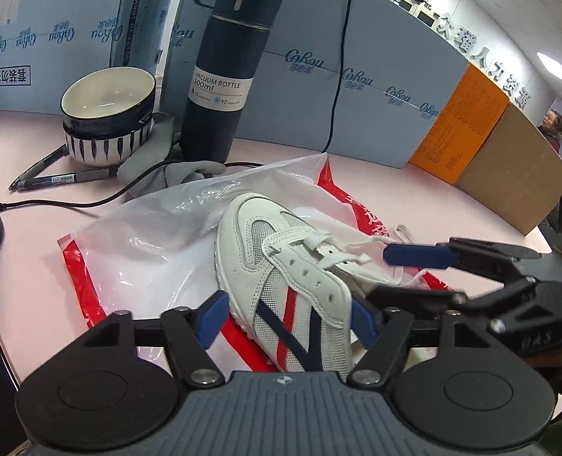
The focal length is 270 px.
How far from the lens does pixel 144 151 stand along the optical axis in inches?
10.23

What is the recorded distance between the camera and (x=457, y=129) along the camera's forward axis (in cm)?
51.8

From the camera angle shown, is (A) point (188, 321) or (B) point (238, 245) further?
(B) point (238, 245)

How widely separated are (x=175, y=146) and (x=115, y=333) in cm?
27.0

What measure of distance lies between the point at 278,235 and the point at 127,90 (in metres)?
0.265

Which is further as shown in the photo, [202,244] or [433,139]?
[433,139]

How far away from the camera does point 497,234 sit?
1.807ft

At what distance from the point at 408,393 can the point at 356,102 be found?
42.4cm

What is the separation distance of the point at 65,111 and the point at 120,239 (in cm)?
16.5

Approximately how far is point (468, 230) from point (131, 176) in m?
0.591

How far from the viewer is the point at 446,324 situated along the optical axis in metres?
0.077

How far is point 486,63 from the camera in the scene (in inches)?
117.18

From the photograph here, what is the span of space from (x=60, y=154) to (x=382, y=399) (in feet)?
1.259

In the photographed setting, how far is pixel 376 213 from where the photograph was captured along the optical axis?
1.277 ft

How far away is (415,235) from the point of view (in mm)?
386

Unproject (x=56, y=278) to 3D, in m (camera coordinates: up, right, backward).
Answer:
(-0.041, -0.188, -0.171)

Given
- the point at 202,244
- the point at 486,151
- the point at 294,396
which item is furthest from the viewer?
the point at 486,151

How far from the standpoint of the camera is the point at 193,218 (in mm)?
230

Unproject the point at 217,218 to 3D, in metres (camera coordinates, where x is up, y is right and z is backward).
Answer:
(0.009, -0.059, -0.252)

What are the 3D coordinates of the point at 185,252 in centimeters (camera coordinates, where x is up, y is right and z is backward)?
(-2.2, -8.4, -23.1)

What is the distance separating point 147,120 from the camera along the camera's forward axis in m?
0.270

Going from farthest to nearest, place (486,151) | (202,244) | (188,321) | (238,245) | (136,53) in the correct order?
(486,151) → (136,53) → (202,244) → (238,245) → (188,321)

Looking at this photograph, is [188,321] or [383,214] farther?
[383,214]
